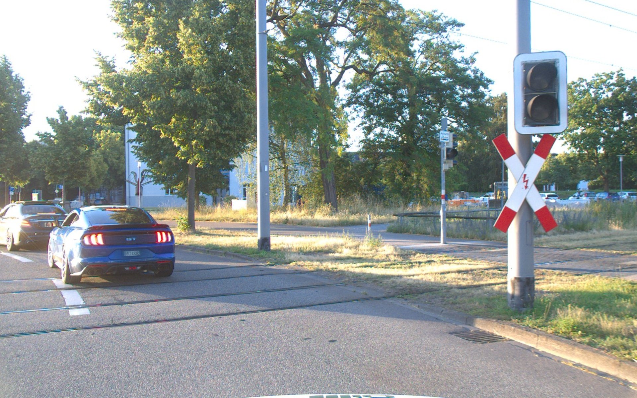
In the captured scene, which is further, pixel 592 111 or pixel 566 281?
pixel 592 111

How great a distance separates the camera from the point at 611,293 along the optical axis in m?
7.69

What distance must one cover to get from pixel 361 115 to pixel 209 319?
2881cm

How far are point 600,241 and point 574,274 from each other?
26.2 feet

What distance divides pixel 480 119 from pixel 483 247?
2002cm

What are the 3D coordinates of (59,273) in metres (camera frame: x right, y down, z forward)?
(-5.51, 1.54, 11.19)

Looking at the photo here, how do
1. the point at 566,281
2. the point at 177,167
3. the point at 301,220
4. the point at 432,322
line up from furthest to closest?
1. the point at 177,167
2. the point at 301,220
3. the point at 566,281
4. the point at 432,322

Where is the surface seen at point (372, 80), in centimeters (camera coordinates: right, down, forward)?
(314, -708, 3437)

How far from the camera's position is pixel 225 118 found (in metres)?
19.0

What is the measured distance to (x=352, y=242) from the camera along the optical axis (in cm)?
1582

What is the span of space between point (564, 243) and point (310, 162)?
892 inches

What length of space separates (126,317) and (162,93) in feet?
38.7

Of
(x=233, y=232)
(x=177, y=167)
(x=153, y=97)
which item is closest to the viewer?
(x=153, y=97)

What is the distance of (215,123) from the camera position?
1810 cm

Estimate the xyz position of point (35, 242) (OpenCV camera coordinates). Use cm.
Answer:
(-829, 127, 1541)

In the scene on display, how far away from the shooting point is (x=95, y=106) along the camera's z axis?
20.8m

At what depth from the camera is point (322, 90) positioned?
23.5 metres

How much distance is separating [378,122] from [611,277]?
78.1ft

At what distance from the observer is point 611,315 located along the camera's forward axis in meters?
6.30

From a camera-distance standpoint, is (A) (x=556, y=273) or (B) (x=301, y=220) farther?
(B) (x=301, y=220)

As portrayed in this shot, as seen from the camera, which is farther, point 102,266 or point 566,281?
point 566,281

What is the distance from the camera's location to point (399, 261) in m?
12.7

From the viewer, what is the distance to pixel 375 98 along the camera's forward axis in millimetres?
36635
